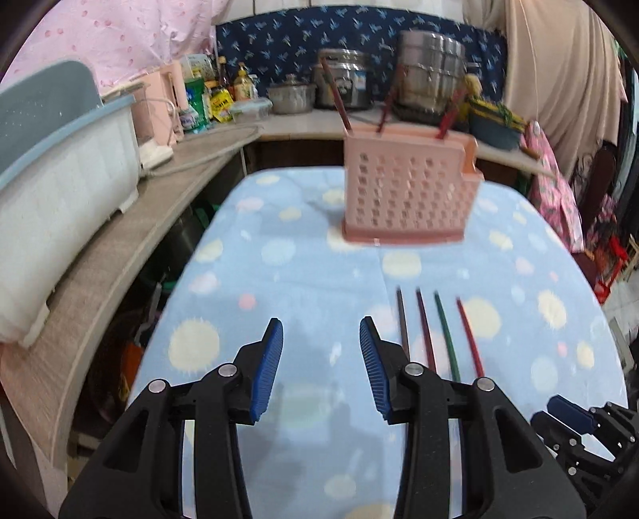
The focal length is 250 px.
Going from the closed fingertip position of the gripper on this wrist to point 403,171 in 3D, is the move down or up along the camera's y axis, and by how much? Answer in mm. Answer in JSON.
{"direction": "up", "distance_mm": 133}

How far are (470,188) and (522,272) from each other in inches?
6.10

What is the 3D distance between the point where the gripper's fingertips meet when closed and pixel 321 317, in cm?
12.0

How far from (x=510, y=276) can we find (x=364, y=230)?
224mm

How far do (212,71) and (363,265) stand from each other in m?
1.230

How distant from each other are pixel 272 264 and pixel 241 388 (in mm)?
239

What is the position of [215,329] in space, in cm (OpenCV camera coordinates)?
(-11.2, 7.6, 23.7)

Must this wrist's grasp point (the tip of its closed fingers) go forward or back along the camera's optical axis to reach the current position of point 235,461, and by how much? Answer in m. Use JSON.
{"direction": "back", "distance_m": 0.089}

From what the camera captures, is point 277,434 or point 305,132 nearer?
point 277,434

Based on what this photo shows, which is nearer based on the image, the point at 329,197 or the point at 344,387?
the point at 344,387

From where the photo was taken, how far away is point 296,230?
0.351 metres

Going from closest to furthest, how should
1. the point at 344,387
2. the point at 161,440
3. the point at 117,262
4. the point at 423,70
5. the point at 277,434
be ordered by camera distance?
the point at 161,440 → the point at 277,434 → the point at 344,387 → the point at 117,262 → the point at 423,70

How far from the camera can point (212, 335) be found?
23.2cm

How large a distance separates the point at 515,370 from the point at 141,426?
0.303 meters

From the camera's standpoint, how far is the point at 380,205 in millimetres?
288

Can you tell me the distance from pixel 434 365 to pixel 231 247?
291 mm

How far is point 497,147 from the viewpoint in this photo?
2.114 ft

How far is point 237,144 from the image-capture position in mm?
454

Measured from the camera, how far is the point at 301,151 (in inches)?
29.42

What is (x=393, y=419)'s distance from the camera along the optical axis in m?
0.062

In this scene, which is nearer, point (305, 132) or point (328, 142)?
point (305, 132)

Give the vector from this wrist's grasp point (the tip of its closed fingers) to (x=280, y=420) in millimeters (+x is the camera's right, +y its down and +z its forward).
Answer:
(-34, 102, 42)

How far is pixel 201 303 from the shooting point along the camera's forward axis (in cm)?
26.0

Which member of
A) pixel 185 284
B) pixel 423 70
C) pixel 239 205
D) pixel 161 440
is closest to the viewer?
pixel 161 440

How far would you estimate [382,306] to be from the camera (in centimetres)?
25.5

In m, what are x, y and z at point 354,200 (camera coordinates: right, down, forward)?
(0.041, -0.071, 0.289)

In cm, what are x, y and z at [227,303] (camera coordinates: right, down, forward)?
(-10.6, 5.0, 26.1)
